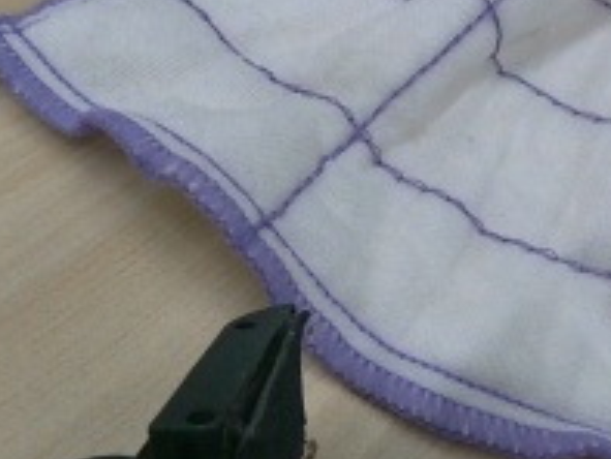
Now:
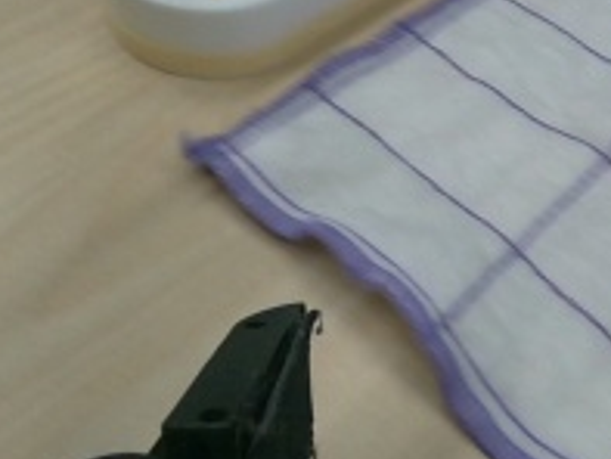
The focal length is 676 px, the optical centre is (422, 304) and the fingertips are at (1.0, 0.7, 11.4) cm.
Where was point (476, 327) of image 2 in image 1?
[308, 226]
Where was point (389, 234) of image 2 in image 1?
[204, 127]
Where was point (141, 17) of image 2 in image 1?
out of view
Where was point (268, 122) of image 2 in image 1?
[71, 1]
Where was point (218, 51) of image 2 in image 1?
out of view
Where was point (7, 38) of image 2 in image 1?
out of view
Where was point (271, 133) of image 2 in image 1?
[68, 12]
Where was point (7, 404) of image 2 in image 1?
out of view
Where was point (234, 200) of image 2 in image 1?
[11, 86]
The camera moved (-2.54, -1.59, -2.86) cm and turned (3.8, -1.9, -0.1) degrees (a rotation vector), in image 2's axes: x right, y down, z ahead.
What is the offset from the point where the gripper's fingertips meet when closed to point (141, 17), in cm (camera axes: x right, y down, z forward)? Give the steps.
Same point in image 1: out of view, so can't triangulate
Estimated depth: about 19.6 cm
Right of the camera = (x - centre x) * depth / focal length = (141 - 422) * 19.6 / 676 = -8.1 cm
Down from the camera = (y - centre y) * depth / focal length = (17 - 304) * 19.6 / 676 = -8.3 cm
From the fingertips = (right, down, depth) - fingertips = (-8.1, -8.3, 19.6) - (1.0, 0.7, 11.4) = (-9.1, -9.0, 8.2) cm
Between the fingers? no
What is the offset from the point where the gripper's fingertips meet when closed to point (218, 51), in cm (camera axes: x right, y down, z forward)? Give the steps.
Same point in image 1: out of view, so can't triangulate
Estimated depth: about 20.2 cm
Right of the camera = (x - centre x) * depth / focal length = (218 - 422) * 20.2 / 676 = -6.1 cm
Down from the camera = (y - centre y) * depth / focal length = (51 - 304) * 20.2 / 676 = -7.6 cm
From the fingertips = (right, down, depth) - fingertips = (-6.1, -7.6, 20.2) - (1.0, 0.7, 11.4) = (-7.1, -8.3, 8.8) cm
Between the fingers? no
